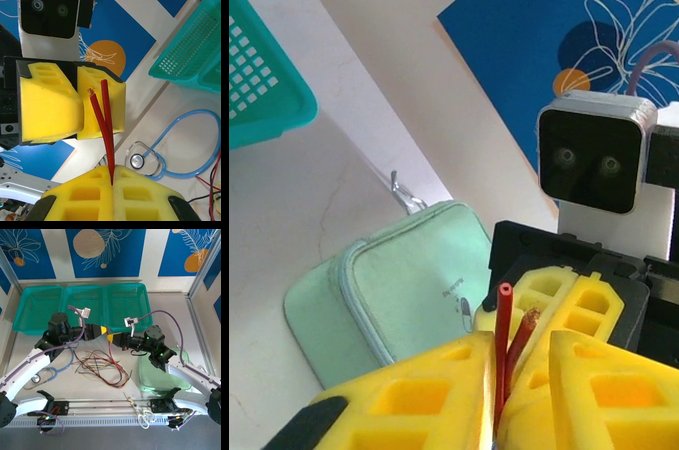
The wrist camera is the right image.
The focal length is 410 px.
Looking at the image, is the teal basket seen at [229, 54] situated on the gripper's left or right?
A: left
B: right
A

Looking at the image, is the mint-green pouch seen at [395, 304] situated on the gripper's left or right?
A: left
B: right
A

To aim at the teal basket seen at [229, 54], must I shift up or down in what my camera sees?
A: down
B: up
B

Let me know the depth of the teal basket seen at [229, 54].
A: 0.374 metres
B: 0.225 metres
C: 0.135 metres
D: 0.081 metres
A

